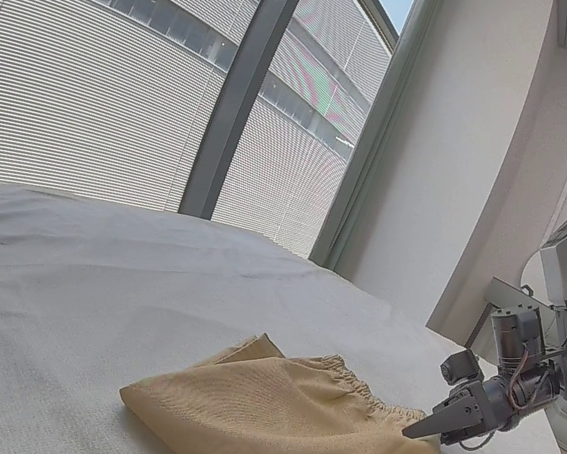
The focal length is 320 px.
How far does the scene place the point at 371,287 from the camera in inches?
81.77

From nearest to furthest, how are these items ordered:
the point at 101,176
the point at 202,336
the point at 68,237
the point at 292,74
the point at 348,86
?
1. the point at 202,336
2. the point at 68,237
3. the point at 101,176
4. the point at 292,74
5. the point at 348,86

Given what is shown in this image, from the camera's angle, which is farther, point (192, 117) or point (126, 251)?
point (192, 117)

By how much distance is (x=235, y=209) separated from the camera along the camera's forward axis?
1.683 metres

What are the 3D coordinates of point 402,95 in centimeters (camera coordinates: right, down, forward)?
(79.0, -91.4, 215.5)

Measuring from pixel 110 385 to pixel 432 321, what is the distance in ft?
6.968

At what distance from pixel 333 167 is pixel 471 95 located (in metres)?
1.019

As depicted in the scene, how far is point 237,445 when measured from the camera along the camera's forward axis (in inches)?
6.59

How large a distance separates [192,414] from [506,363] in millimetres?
312

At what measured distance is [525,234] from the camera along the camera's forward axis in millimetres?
2198

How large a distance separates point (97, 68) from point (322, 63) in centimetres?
117.0

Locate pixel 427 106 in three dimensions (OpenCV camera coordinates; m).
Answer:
(0.930, -0.825, 2.073)

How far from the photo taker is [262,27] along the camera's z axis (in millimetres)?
1437

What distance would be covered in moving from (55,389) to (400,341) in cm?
69.6

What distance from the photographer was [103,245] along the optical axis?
1.830ft

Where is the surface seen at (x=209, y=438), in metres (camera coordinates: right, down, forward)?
(-0.047, 0.129, 0.169)

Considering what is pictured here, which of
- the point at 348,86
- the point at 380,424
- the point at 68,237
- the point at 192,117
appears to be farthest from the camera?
the point at 348,86

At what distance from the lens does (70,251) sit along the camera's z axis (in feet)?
1.531

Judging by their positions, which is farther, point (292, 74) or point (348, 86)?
point (348, 86)

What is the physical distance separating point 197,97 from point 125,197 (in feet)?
1.737

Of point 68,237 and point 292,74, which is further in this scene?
point 292,74

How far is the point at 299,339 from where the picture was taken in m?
0.475

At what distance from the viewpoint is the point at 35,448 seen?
5.21 inches
